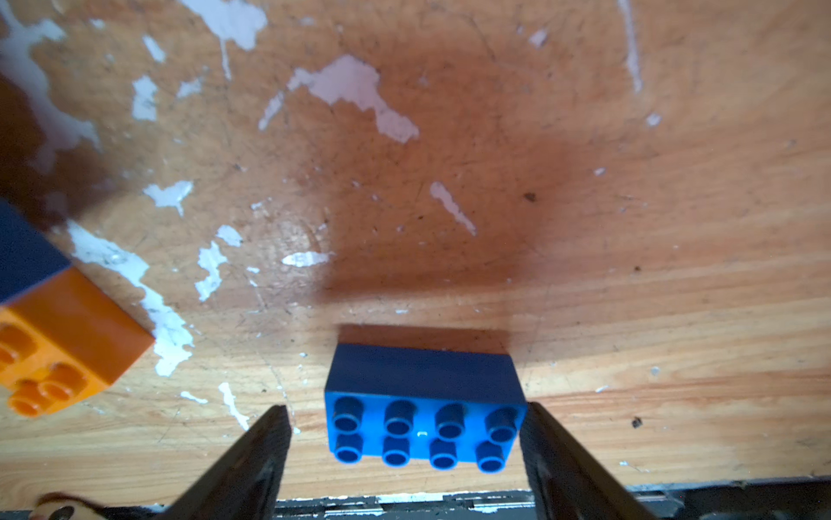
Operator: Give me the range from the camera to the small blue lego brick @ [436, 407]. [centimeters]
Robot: Approximately 9.0 centimeters
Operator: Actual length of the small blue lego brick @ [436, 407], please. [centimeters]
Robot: Approximately 6.2 centimeters
